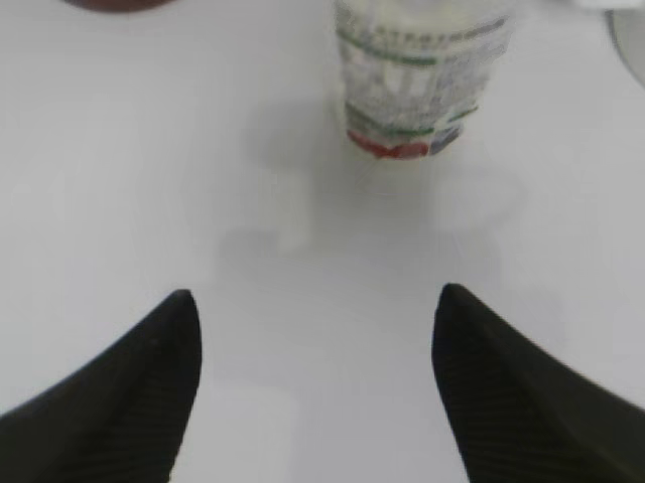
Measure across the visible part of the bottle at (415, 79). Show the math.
Physical size ≈ 3.9 cm
Edge pixels: (341, 79), (488, 79)
Size in pixels = 488 − 341 = 147 px
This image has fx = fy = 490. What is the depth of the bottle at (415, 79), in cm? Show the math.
Distance from the camera = focal length × physical size ÷ size in pixels = 490 × 3.9 ÷ 147 = 13.0 cm
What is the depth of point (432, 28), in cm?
9.8
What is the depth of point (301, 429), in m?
0.171
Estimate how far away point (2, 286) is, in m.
0.187
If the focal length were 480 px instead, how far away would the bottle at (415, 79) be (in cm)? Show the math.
Distance from the camera = focal length × physical size ÷ size in pixels = 480 × 3.9 ÷ 147 = 12.7 cm
